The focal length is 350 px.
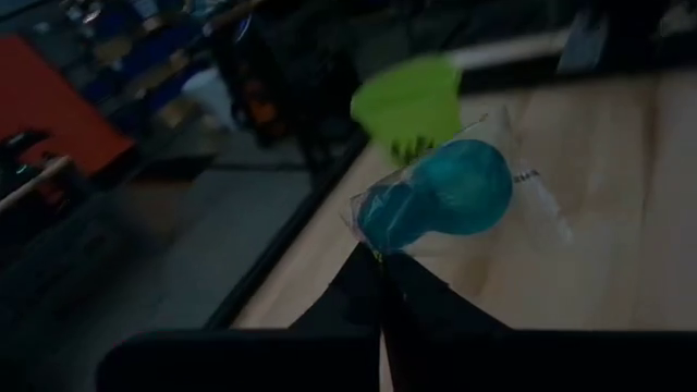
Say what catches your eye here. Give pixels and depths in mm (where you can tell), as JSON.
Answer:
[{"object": "green bucket", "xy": [411, 105]}, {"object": "teal candy", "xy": [436, 196], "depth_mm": 104}]

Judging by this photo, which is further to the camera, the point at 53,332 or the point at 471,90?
the point at 53,332

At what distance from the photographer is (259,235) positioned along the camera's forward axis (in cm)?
214.2

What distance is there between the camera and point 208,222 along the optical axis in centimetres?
253.7

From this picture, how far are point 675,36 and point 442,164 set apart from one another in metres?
0.562

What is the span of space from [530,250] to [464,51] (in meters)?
0.553

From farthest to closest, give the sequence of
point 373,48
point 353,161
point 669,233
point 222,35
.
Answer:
point 373,48 → point 222,35 → point 353,161 → point 669,233

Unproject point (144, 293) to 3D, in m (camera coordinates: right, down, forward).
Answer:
(-1.297, 0.593, 2.197)

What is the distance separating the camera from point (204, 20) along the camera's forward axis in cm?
343.7

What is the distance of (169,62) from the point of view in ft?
15.399

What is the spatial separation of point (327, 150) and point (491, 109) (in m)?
1.813

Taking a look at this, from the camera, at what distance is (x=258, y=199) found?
2.475m

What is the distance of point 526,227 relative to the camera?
1.192 ft

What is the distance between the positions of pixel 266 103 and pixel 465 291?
2.828 meters

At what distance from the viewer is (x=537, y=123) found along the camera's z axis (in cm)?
47.9

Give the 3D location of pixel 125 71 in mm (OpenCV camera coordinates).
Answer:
(-2844, -1615, 4413)

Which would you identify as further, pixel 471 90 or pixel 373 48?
pixel 373 48

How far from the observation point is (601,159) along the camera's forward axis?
386mm
